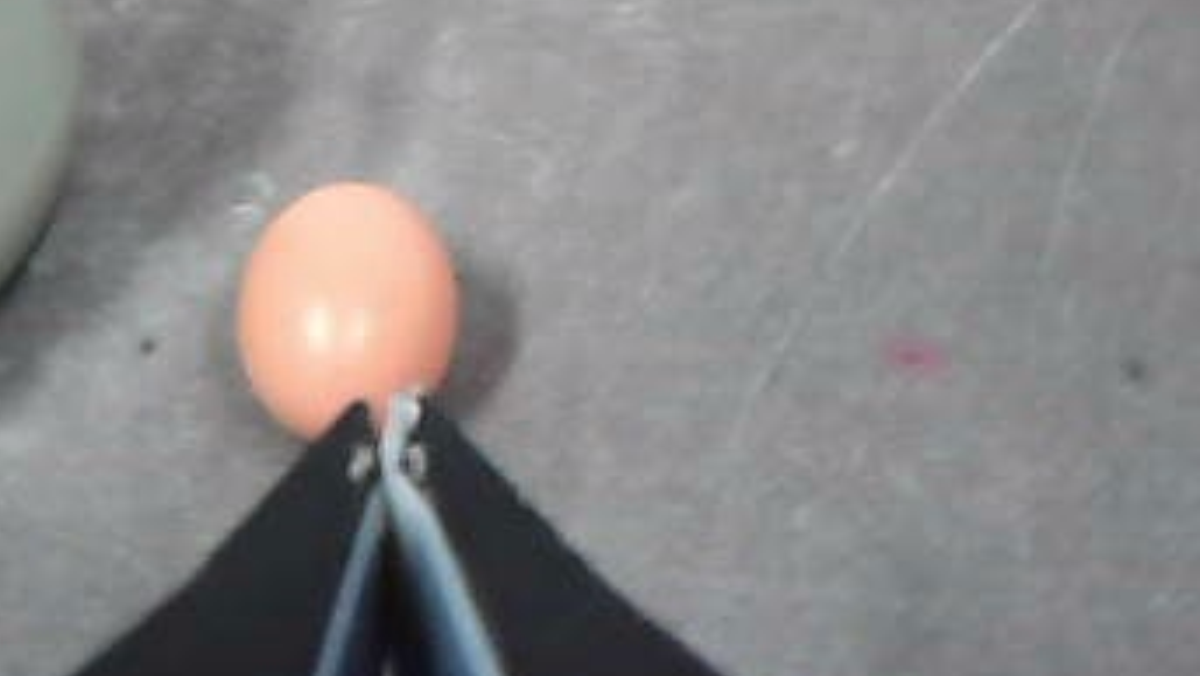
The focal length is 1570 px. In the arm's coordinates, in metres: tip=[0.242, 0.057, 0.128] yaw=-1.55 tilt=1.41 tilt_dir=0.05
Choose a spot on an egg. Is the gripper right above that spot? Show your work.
Egg: pixel (351, 306)
Where the gripper would land: below the image
Error right in the image: about -0.020 m
Error up in the image: about 0.131 m
Image right, in the arm's axes = (cos(yaw), sin(yaw)) = (cos(-1.55), sin(-1.55)) = (0.021, -1.000)
Image up, in the arm's axes = (-sin(yaw), cos(yaw)) = (1.000, 0.021)
Move = error right * image right + error up * image up = -0.020 * (0.021, -1.000) + 0.131 * (1.000, 0.021) = (0.131, 0.023) m
Goal = tip + move = (0.242, 0.057) + (0.131, 0.023) = (0.373, 0.080) m
Length of the move = sqrt(0.131^2 + 0.023^2) = 0.133 m
Lined up (within 0.02 m)? 0.133 >= 0.02, so no
